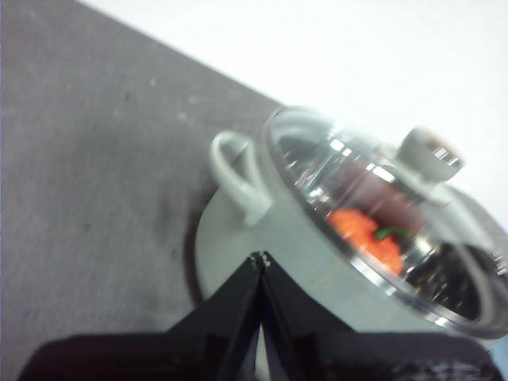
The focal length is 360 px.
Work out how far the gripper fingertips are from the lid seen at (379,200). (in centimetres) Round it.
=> 23 centimetres
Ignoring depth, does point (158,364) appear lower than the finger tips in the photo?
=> yes
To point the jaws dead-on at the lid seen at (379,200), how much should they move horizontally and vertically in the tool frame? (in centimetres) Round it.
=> 11 centimetres to the right, 5 centimetres down
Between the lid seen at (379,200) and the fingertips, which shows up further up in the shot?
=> the lid seen at (379,200)
